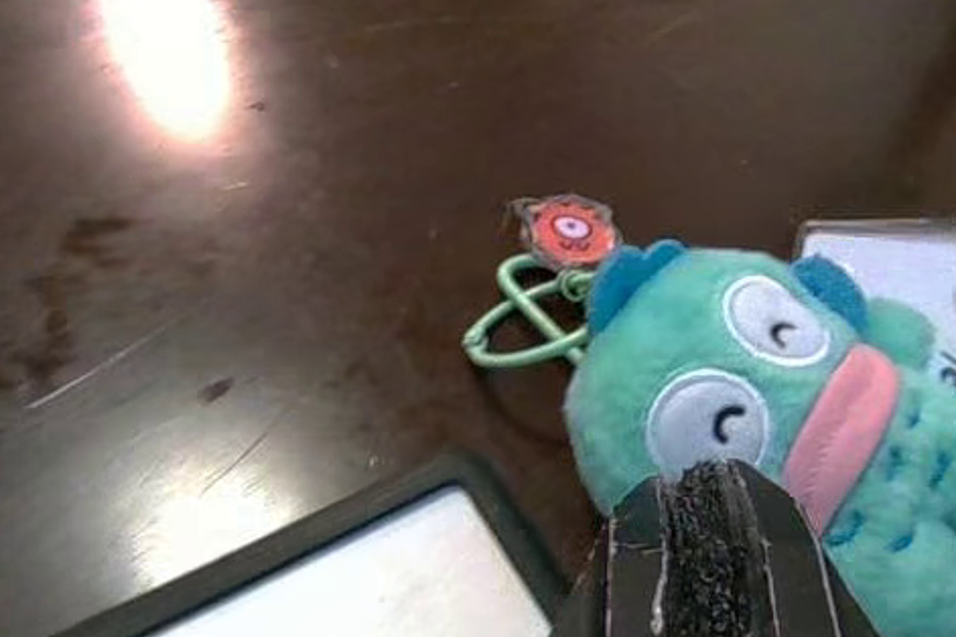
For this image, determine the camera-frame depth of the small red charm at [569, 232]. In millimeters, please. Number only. 219
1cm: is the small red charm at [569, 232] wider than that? yes
